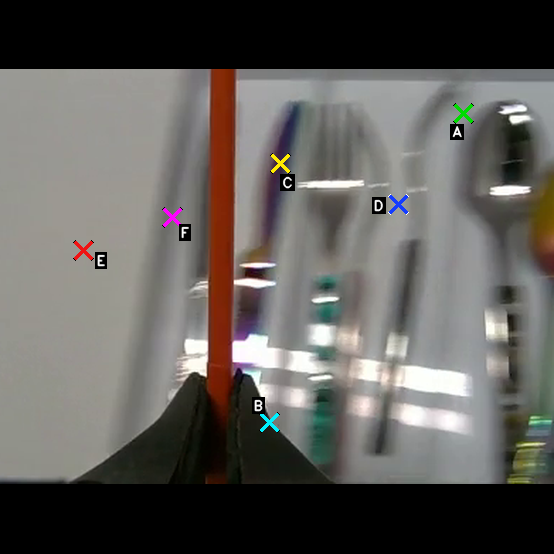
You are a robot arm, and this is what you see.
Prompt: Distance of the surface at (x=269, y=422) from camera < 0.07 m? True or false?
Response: False.

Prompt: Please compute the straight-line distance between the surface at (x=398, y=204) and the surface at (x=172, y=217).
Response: About 0.135 m.

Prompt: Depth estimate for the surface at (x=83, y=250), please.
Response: About 0.349 m.

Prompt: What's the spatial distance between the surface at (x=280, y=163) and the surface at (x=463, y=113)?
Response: About 0.107 m.

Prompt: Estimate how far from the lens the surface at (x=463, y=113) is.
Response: About 0.329 m.

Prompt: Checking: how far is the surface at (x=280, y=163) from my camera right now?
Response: About 0.338 m.

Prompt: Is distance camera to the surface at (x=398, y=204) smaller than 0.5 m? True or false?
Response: True.

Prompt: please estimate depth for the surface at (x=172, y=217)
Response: About 0.344 m.

